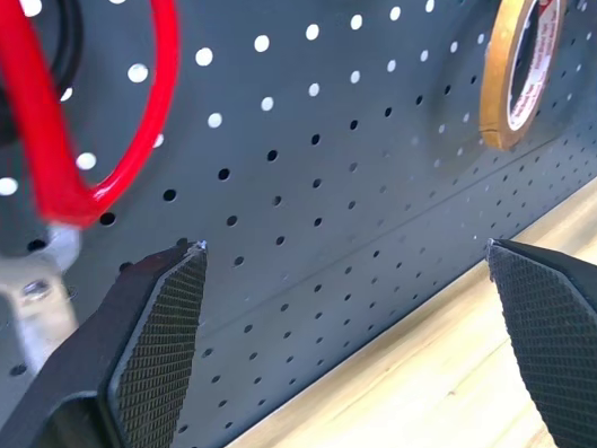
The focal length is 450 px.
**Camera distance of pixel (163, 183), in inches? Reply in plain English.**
The distance from the camera to pixel (163, 183) is 6.2in.

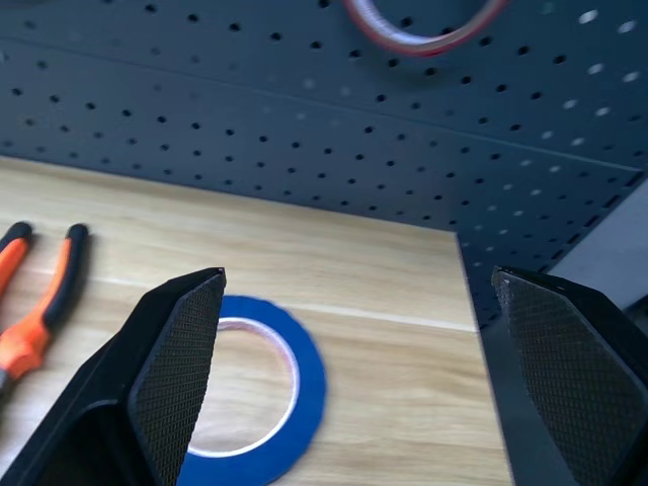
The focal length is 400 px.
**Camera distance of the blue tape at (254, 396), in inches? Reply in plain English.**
The distance from the camera to the blue tape at (254, 396) is 8.9in.

